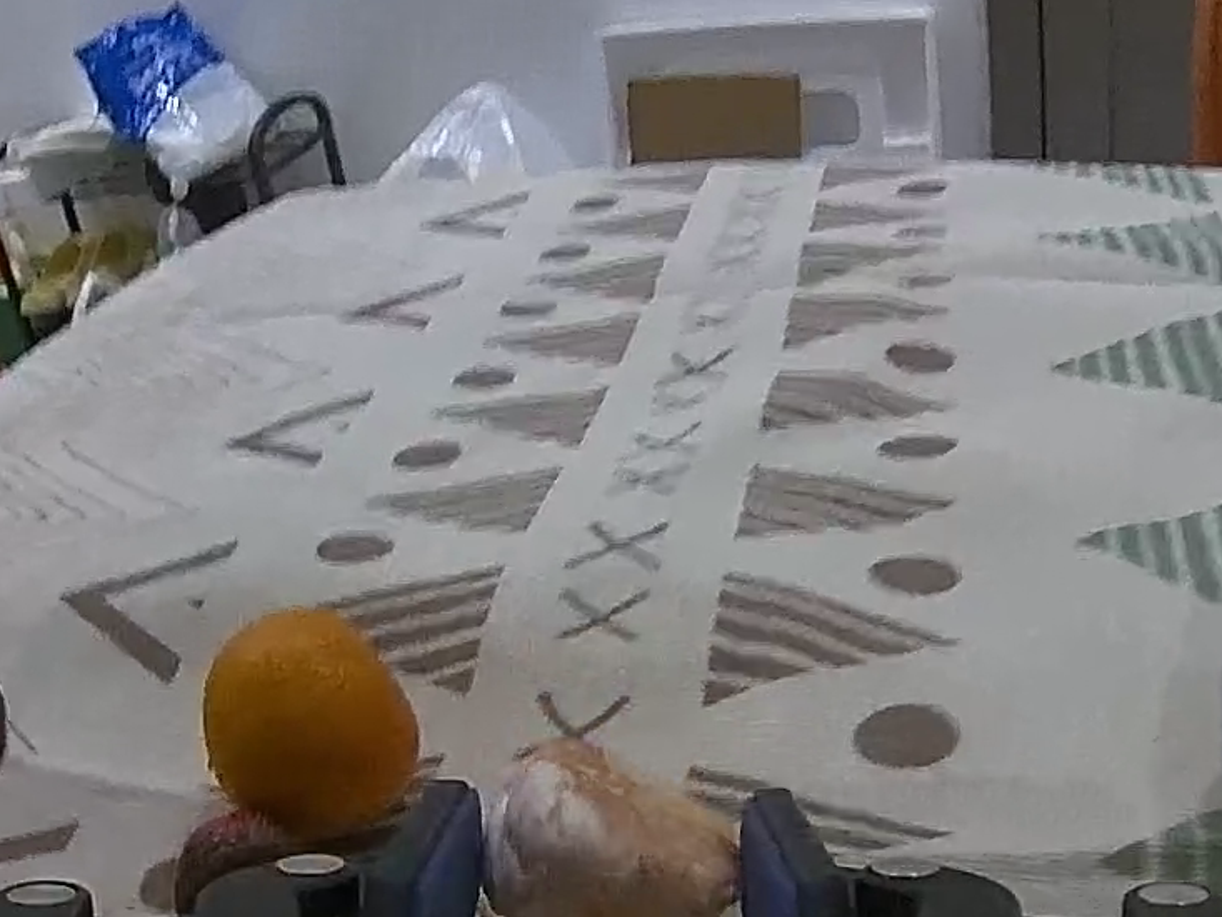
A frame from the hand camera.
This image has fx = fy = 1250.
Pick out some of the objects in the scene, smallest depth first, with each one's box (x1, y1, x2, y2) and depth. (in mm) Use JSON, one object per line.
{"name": "orange fruit", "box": [202, 609, 418, 839], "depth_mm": 202}
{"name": "blue plastic bag", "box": [77, 3, 265, 190], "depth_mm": 1719}

